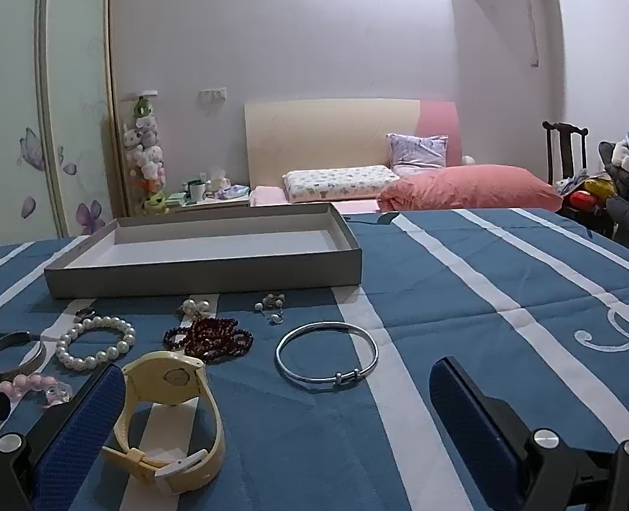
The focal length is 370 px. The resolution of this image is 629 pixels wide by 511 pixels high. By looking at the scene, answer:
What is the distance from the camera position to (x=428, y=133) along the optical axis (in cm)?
233.1

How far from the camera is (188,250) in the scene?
0.45 metres

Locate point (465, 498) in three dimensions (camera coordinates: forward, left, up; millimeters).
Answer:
(127, -70, -107)

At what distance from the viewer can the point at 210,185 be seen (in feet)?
7.17

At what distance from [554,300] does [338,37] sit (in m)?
2.35

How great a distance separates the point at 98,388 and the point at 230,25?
2.49 meters

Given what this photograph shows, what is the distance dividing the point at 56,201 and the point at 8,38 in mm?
814

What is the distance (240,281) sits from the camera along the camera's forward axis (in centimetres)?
32.6

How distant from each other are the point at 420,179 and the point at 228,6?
1.72 metres

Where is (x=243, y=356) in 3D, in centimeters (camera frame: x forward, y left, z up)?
(24.0, 4.8, -6.8)

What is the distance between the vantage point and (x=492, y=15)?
2.17m

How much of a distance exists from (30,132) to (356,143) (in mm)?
1875

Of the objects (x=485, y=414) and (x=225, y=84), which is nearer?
(x=485, y=414)

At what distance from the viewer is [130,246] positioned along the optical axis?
18.56 inches

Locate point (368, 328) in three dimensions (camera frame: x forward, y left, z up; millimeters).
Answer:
(269, -40, -54)

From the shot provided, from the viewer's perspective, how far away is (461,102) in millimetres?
2362

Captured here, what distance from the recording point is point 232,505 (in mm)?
131

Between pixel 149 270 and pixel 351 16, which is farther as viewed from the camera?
pixel 351 16

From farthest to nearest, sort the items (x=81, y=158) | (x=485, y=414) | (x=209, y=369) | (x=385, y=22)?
(x=385, y=22)
(x=81, y=158)
(x=209, y=369)
(x=485, y=414)

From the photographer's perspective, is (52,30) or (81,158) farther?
(81,158)

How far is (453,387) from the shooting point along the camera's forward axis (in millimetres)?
93

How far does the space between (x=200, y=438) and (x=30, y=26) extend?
184.6cm

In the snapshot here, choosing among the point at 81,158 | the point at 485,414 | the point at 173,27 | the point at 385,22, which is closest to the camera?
the point at 485,414
